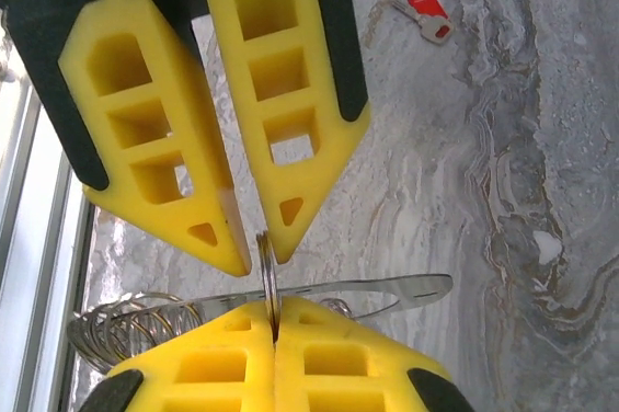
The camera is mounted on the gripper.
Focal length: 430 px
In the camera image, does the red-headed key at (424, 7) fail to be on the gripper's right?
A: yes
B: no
B
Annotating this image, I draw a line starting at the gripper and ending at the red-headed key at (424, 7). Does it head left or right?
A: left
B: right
B
